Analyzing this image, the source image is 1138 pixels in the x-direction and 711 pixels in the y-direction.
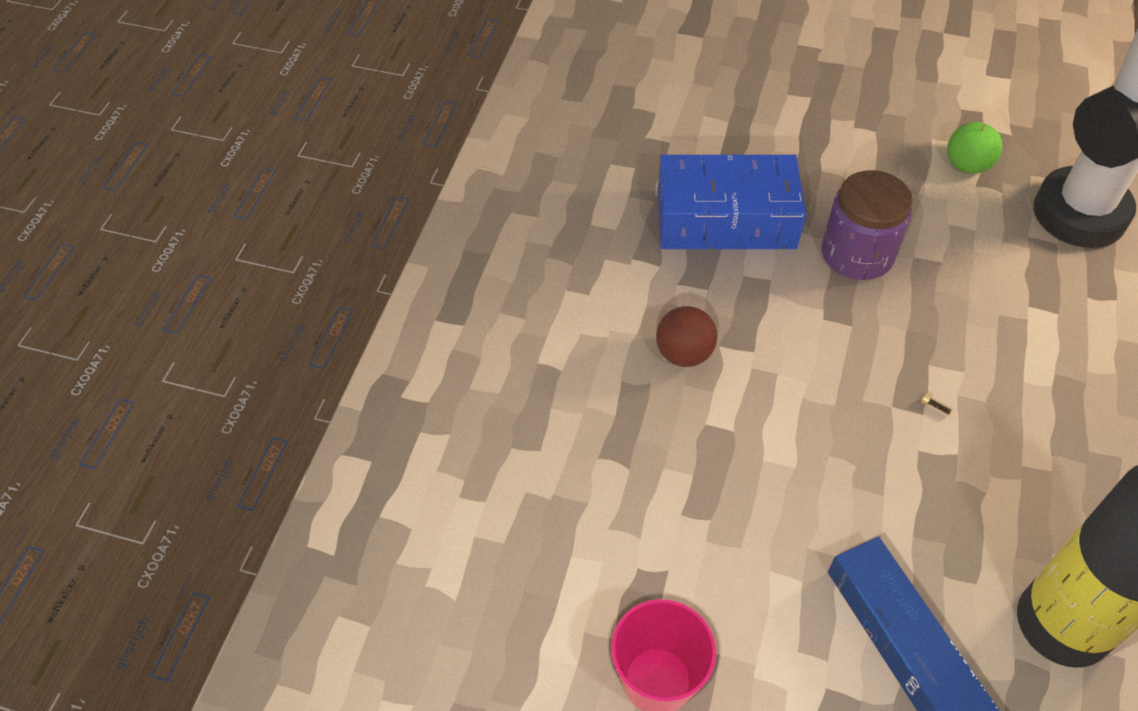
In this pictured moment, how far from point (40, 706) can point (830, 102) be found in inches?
57.81

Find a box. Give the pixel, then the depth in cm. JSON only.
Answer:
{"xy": [730, 202], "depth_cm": 124.1}

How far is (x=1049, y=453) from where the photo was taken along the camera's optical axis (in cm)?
111.8

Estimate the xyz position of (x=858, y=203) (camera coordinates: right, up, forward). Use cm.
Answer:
(32.1, 16.8, 118.4)

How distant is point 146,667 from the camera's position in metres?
1.67

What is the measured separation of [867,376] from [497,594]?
47.1 cm

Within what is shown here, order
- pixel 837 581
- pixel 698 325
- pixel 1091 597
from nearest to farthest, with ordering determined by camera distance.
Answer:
pixel 1091 597 → pixel 837 581 → pixel 698 325

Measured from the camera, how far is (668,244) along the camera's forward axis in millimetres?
1276

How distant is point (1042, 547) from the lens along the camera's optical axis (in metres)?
1.06

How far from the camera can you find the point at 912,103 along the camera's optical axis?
4.683 feet

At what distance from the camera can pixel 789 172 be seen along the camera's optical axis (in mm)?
1268

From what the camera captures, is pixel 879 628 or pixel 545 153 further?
pixel 545 153

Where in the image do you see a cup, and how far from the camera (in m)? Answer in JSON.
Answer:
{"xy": [662, 654], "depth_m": 0.994}

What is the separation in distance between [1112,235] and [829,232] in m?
0.34

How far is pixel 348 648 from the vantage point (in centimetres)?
100.3

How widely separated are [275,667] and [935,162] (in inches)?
38.89

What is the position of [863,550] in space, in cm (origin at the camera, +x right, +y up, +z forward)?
(28.0, -18.5, 101.5)

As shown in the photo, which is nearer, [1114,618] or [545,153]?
[1114,618]

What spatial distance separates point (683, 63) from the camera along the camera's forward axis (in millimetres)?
1477
